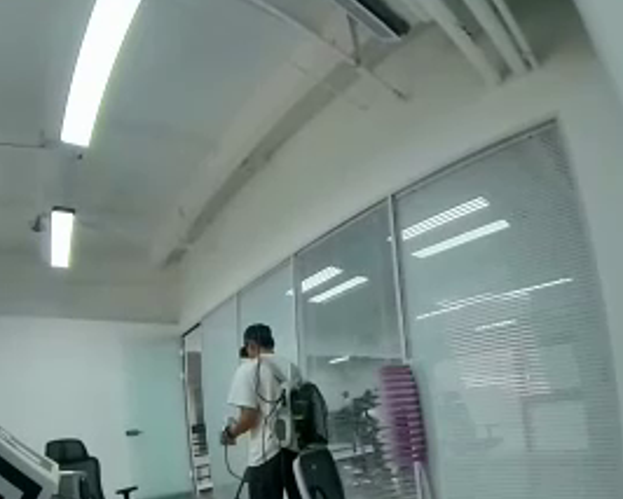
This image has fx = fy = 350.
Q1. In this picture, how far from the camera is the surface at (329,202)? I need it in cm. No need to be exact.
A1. 284 cm

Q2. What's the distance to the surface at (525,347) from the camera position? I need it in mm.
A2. 1340 mm

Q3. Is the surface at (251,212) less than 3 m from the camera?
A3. Nope

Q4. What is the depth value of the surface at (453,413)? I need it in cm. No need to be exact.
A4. 155 cm

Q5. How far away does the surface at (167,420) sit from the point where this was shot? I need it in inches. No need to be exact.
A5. 187 in

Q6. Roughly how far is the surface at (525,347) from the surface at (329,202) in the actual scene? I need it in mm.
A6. 1866 mm

